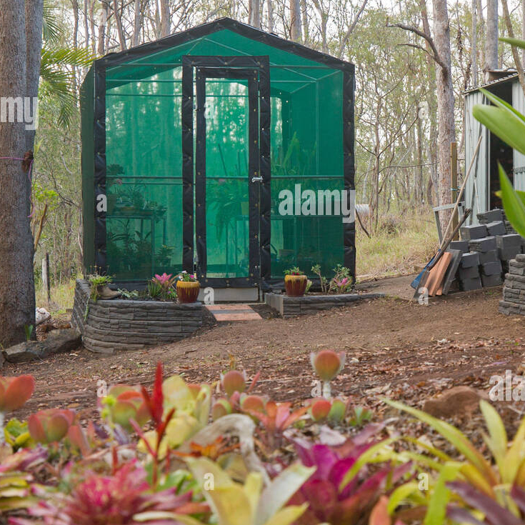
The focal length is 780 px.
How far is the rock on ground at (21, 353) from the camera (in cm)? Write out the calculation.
Edges: (4, 356), (43, 348)
True size ≈ 36.5 cm
Apparent size = √((43 - 4)² + (356 - 348)²) = 40 px
Distance = focal length × true size / apparent size = 780 × 36.5 / 40 = 711.8 cm
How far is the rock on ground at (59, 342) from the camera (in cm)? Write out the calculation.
Edges: (41, 344), (81, 336)
True size ≈ 39.7 cm
Apparent size = √((81 - 41)² + (344 - 336)²) = 41 px
Distance = focal length × true size / apparent size = 780 × 39.7 / 41 = 755.3 cm
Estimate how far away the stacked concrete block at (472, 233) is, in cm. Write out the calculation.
Edges: (459, 233), (488, 230)
True size ≈ 31.5 cm
Apparent size = √((488 - 459)² + (233 - 230)²) = 29 px
Distance = focal length × true size / apparent size = 780 × 31.5 / 29 = 847.2 cm
